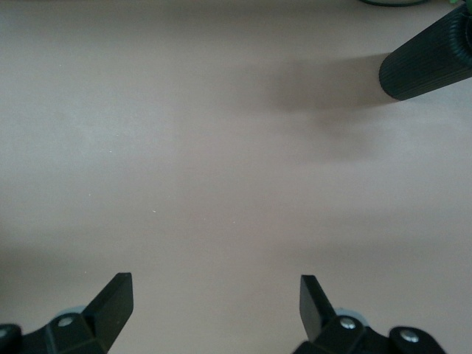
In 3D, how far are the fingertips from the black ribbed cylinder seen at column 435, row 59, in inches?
17.4 in.

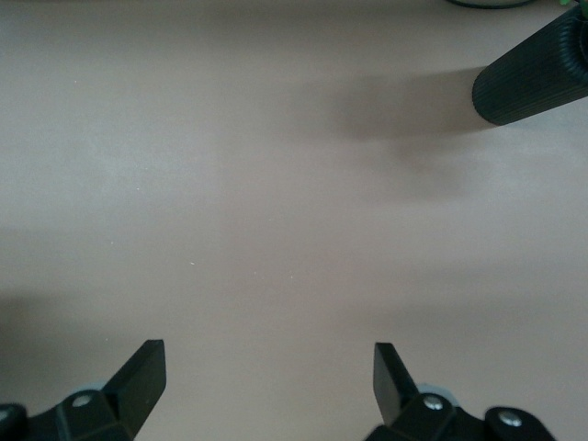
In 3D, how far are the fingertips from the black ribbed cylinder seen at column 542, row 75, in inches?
17.4 in.

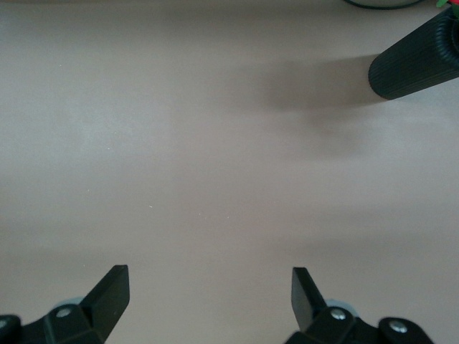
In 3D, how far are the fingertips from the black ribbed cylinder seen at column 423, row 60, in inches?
17.5 in.

